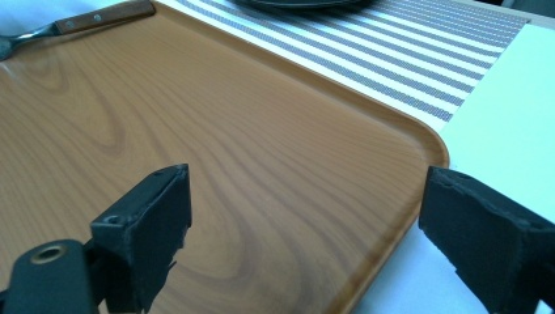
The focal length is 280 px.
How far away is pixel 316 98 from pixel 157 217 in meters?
0.166

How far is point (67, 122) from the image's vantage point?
0.207m

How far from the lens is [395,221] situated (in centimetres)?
14.6

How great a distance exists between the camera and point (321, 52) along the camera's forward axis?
0.267 m

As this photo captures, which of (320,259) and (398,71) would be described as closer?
(320,259)

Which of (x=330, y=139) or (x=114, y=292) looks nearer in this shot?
(x=114, y=292)

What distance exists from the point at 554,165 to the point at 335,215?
141 millimetres

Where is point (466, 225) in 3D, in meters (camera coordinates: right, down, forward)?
(0.051, 0.018, 0.076)

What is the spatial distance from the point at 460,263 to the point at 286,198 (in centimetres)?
9.2

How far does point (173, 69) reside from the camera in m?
0.249

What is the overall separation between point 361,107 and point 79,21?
0.989ft

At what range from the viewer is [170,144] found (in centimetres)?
18.9

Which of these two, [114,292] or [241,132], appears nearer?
[114,292]

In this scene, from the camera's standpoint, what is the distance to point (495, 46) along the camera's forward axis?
267 millimetres

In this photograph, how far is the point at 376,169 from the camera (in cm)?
16.9

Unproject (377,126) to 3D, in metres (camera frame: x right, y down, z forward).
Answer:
(0.069, -0.022, 0.193)

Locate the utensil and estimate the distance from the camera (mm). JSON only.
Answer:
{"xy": [104, 17], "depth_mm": 304}

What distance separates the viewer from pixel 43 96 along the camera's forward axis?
23.0 centimetres
